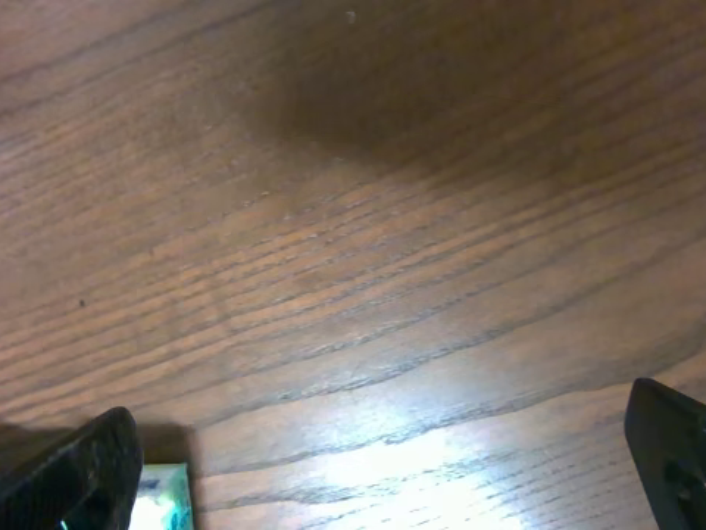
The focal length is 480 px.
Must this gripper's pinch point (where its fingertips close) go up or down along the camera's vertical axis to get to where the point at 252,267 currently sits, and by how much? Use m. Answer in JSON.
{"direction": "up", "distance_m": 0.034}

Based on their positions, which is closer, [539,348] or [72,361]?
[539,348]

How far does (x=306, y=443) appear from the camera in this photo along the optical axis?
195mm

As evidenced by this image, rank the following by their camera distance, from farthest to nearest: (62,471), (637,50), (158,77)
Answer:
1. (158,77)
2. (637,50)
3. (62,471)

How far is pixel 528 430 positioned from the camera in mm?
184

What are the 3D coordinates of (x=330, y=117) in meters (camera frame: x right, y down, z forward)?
(-0.009, -0.056, 0.182)

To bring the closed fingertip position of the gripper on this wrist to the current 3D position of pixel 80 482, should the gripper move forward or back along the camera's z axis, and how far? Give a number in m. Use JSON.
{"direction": "back", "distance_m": 0.017}

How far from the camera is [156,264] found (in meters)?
0.196

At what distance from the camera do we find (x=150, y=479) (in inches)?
7.52

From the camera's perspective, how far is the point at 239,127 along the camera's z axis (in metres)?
0.187

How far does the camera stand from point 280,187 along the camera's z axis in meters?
0.187

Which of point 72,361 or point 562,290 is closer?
point 562,290

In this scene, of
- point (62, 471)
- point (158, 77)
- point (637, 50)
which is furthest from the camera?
point (158, 77)

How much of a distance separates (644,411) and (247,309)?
144 mm

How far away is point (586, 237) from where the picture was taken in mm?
175

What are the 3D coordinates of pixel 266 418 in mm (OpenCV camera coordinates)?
(-35, 63, 196)

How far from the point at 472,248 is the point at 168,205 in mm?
121

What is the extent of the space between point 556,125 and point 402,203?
0.063 meters

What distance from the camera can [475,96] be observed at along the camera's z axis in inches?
6.90

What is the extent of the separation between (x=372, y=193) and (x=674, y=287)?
0.387 ft

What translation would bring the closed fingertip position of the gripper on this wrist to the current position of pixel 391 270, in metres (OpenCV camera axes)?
(0.012, -0.032, 0.090)

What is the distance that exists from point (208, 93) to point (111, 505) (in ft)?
0.491

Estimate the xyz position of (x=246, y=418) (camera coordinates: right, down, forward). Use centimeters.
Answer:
(-4.4, 6.3, 19.7)

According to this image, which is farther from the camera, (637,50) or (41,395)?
(41,395)

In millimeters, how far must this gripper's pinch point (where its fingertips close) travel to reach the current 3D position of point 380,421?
100

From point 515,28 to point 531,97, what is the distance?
0.026m

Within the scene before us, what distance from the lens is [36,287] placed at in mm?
203
